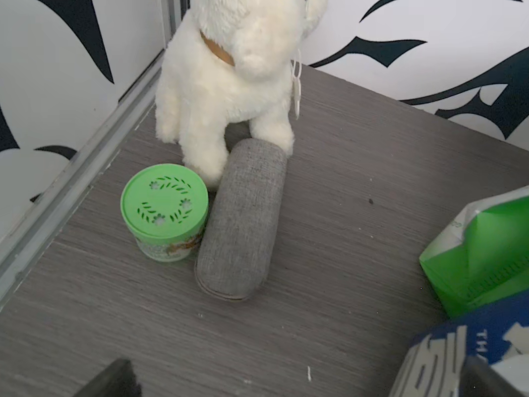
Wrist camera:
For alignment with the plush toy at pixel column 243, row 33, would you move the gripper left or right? left
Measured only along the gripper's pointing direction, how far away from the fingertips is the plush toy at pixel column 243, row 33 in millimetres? approximately 190 mm
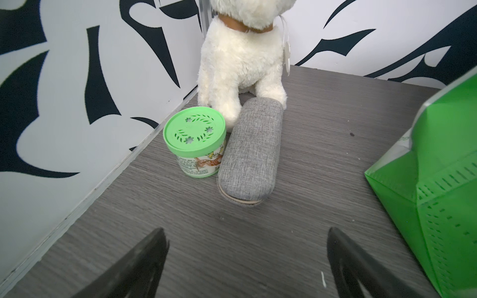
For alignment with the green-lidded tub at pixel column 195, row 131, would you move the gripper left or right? left
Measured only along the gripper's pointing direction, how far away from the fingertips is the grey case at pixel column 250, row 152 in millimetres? approximately 85 mm
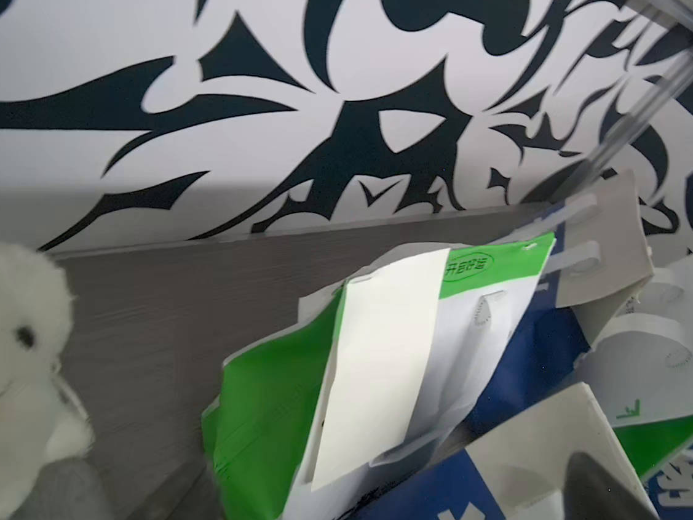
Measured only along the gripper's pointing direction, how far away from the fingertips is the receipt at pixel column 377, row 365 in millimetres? approximately 107 mm
